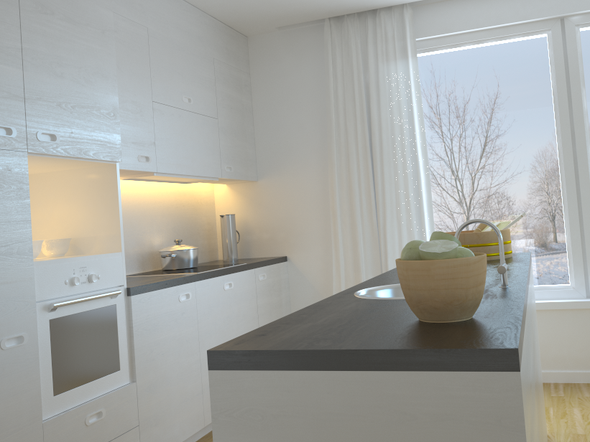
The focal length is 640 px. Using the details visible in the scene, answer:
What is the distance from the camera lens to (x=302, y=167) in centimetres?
487

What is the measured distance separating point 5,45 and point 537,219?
3441 millimetres

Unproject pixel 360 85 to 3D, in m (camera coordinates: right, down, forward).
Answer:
(0.48, -1.00, 4.61)

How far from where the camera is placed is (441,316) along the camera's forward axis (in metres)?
1.38

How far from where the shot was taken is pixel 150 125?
3.67 metres

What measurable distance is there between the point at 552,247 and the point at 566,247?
0.09m

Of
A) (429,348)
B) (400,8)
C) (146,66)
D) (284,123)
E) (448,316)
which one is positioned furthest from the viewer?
(284,123)

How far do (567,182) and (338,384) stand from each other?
356cm

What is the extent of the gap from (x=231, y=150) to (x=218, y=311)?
1.29m

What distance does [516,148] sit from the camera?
4.39 meters

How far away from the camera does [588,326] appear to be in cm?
417

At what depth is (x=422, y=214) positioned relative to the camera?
176 inches

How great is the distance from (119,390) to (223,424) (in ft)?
5.95

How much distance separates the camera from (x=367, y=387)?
1182 mm

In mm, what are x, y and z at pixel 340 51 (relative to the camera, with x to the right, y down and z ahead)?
(338, -1270, 4699)

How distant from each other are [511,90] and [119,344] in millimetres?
3094

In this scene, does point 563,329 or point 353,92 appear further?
point 353,92

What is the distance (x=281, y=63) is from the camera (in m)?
4.91

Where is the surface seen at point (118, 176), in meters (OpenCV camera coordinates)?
(-0.84, -0.21, 3.07)

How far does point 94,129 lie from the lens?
289 cm

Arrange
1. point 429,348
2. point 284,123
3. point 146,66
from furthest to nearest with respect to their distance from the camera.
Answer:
1. point 284,123
2. point 146,66
3. point 429,348

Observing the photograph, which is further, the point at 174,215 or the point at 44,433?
the point at 174,215

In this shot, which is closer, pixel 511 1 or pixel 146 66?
pixel 146 66
